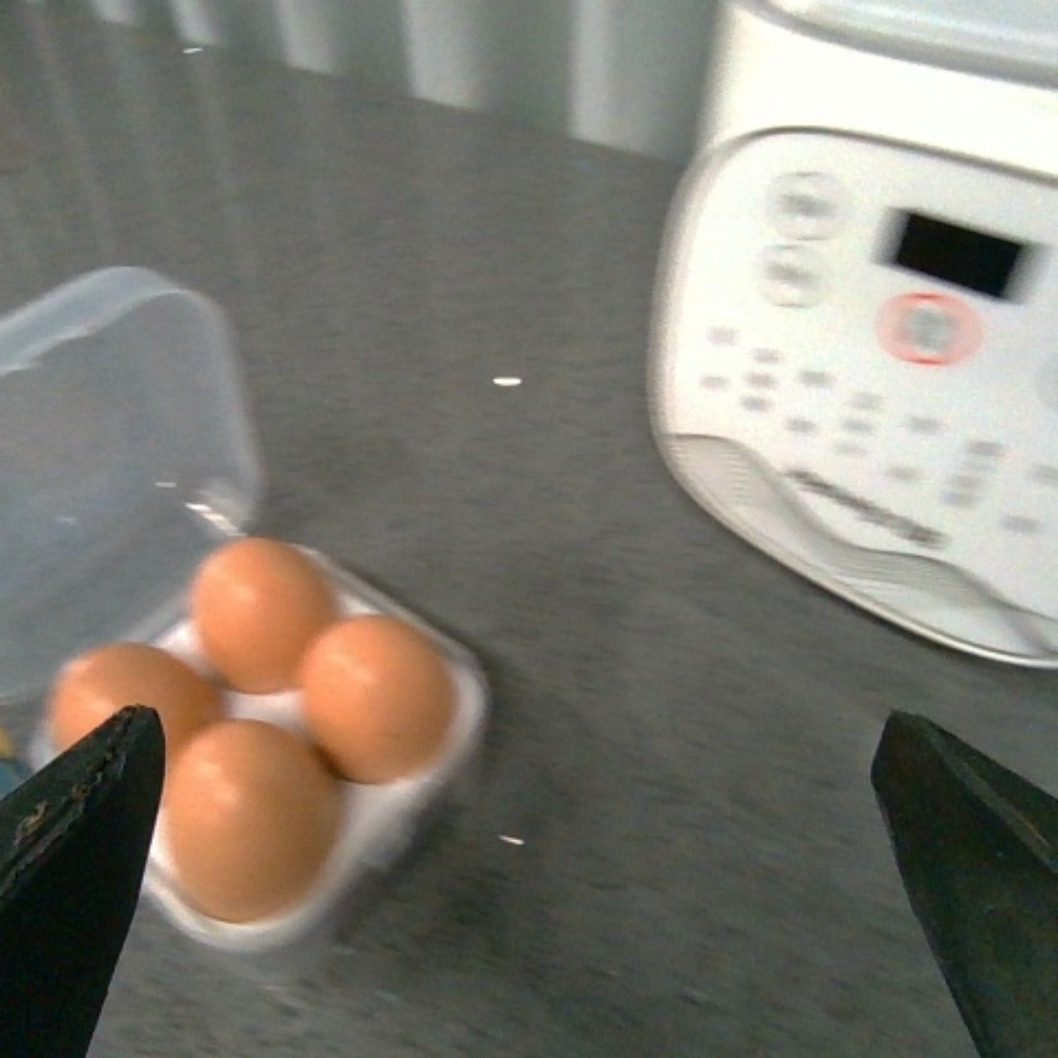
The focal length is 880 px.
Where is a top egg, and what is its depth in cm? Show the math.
Location: (263, 600)
Endpoints: (218, 673), (294, 549)
Size in the image = sqrt((294 - 218)**2 + (673 - 549)**2) = 145 px
Real size ~ 4.1 cm
Depth = focal length * real size / size in the image = 880 * 4.1 / 145 = 24.9 cm
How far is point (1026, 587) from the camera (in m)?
0.223
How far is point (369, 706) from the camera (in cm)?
22.1
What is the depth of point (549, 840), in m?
0.246
